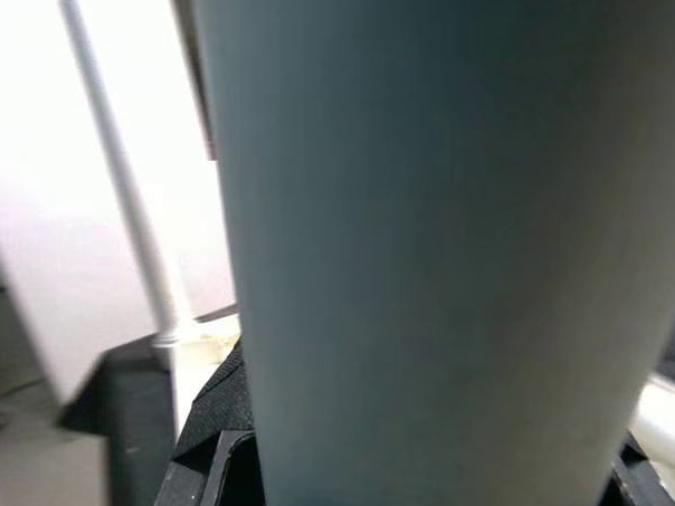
1. pixel <557, 335> further than 3 centimetres from cam
[A] Yes [B] No
A
2. how far away is pixel <523, 201> from pixel <363, 135>
1.6 centimetres
3. Measure pixel <557, 335> to pixel <482, 466>, straight line.
[A] 2.1 centimetres [B] 9.3 centimetres [C] 5.7 centimetres [D] 3.5 centimetres
A
4. How much further from the camera does pixel <253, 484> appear to be than pixel <523, 201>?
2.4 centimetres
5. What depth would a depth sensor at the camera report for pixel <252, 104>?
[A] 10.3 centimetres [B] 4.7 centimetres
B
